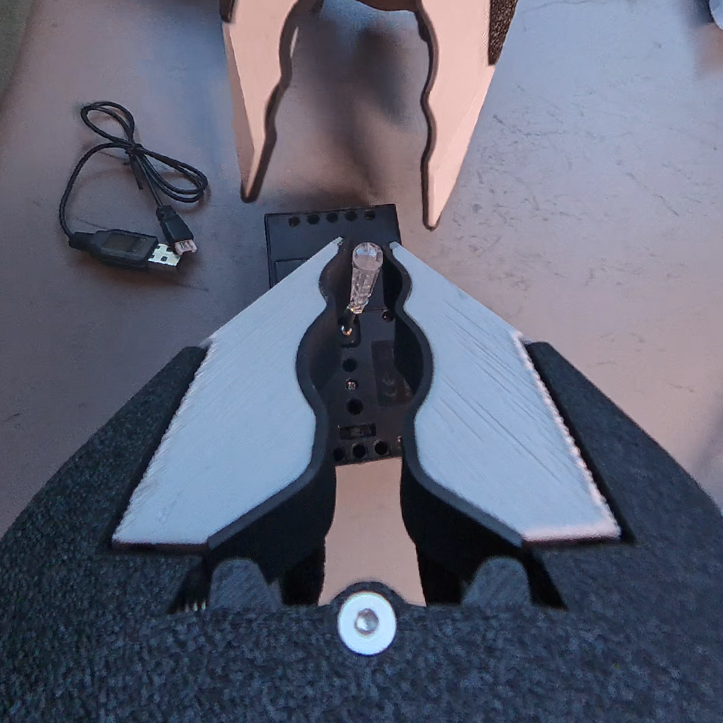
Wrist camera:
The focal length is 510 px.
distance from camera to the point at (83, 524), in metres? 0.069 m, roughly.
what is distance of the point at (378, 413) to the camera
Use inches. Close to 7.8 in.
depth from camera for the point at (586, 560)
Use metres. Roughly 0.065 m from the viewpoint.
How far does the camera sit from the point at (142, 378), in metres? About 0.215 m.
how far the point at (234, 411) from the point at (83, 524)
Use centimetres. I get 2.5 cm.
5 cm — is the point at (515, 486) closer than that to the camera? No
